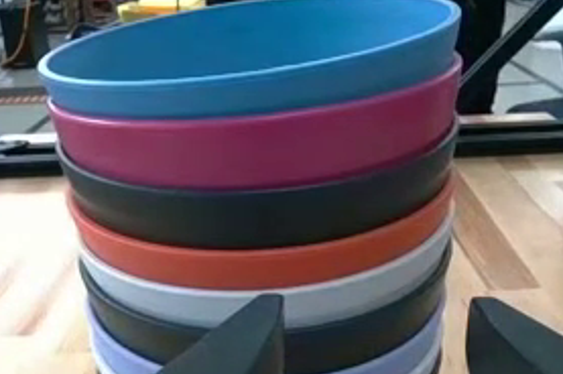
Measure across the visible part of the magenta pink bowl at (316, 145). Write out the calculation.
Actual size ≈ 12.1 cm
Edge pixels: (69, 157), (453, 111)
Size in the image = √((453 − 69)² + (157 − 111)²) = 387 px
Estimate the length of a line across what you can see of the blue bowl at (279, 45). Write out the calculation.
Actual size ≈ 12.9 cm
Edge pixels: (44, 80), (456, 35)
Size in the image = √((456 − 44)² + (80 − 35)²) = 414 px
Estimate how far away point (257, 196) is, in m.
0.19
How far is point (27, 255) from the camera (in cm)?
56.1
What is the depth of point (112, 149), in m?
0.19
